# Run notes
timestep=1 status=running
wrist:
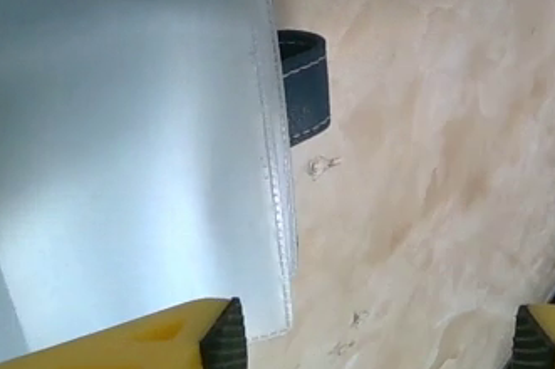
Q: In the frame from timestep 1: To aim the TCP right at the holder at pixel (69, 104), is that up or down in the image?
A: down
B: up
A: B: up
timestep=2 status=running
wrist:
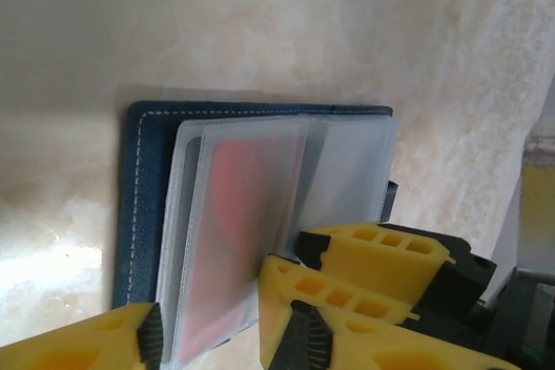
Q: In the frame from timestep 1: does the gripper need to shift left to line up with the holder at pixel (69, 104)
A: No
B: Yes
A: B: Yes
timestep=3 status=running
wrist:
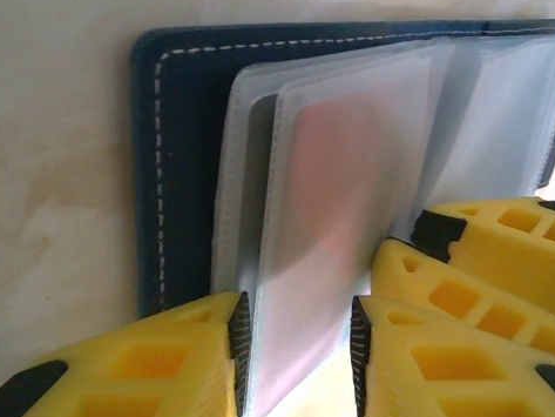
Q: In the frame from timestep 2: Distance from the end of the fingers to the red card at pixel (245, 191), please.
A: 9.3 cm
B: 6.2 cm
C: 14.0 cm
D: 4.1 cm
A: B: 6.2 cm
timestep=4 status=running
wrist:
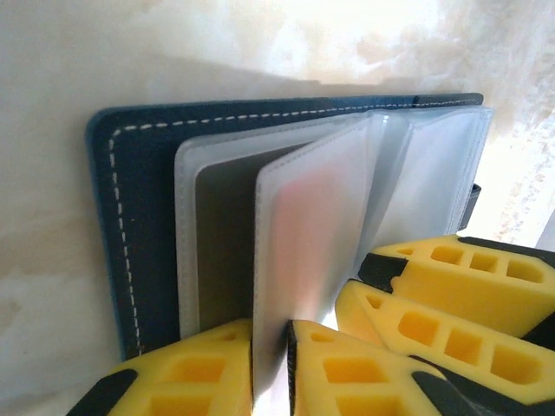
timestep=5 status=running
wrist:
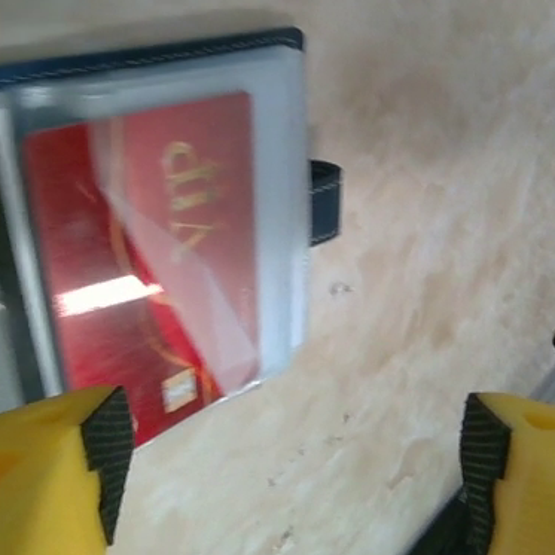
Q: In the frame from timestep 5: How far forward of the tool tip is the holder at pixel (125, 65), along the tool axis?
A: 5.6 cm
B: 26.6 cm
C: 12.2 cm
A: A: 5.6 cm
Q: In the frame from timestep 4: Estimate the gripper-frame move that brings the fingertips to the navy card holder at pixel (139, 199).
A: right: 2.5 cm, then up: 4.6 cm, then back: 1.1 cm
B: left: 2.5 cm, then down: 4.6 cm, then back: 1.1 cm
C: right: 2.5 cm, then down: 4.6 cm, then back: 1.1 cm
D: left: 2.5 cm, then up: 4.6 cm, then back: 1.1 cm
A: D: left: 2.5 cm, then up: 4.6 cm, then back: 1.1 cm
